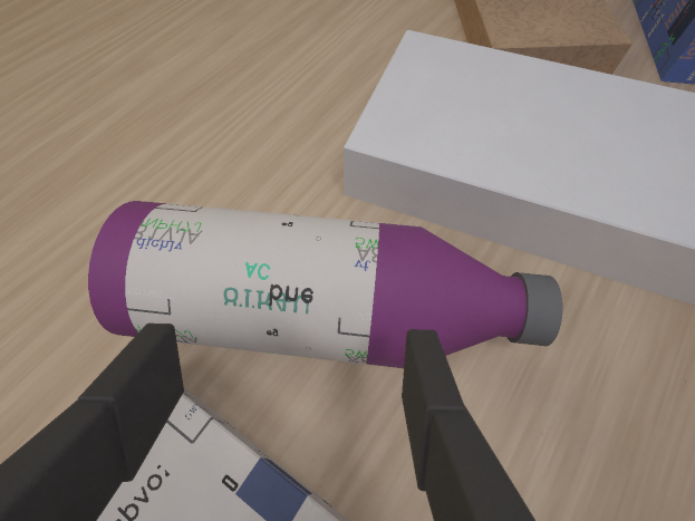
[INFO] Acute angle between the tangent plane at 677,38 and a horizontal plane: 90 degrees
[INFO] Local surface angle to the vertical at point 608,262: 0 degrees
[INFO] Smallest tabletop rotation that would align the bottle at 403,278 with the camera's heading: 84 degrees
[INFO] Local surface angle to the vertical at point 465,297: 58 degrees
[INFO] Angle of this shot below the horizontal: 62 degrees
